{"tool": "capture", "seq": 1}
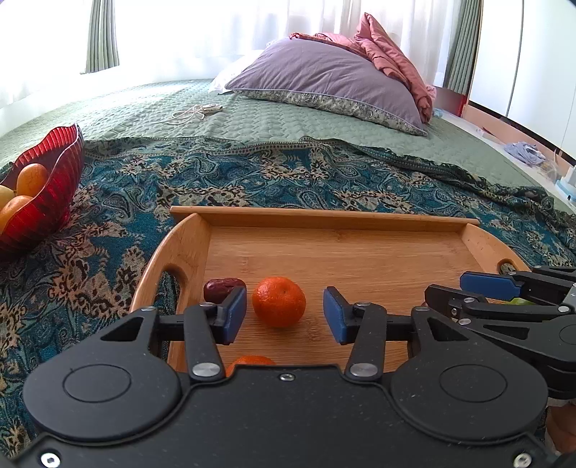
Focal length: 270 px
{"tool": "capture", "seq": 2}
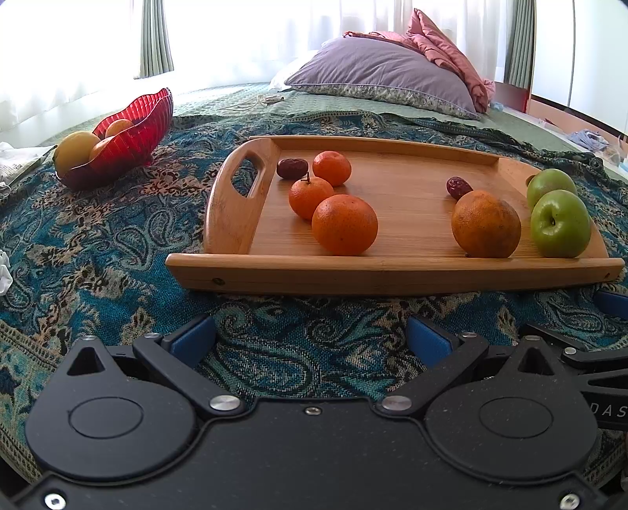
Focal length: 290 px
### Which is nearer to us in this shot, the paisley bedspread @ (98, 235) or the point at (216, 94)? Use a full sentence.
In the comparison between the paisley bedspread @ (98, 235) and the point at (216, 94), the closer to the camera is the paisley bedspread @ (98, 235).

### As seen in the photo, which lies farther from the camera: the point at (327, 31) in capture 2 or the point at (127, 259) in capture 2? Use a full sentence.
Of the point at (327, 31) in capture 2 and the point at (127, 259) in capture 2, the more remote from the camera is the point at (327, 31) in capture 2.

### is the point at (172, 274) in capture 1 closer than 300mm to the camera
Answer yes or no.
yes

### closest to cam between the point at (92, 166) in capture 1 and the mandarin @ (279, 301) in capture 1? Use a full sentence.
Between the point at (92, 166) in capture 1 and the mandarin @ (279, 301) in capture 1, the one more in the foreground is the mandarin @ (279, 301) in capture 1.

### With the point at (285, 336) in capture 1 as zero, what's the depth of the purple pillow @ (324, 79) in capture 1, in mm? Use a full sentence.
Along the optical axis, the purple pillow @ (324, 79) in capture 1 is offset behind the point at (285, 336) in capture 1 by 591mm.

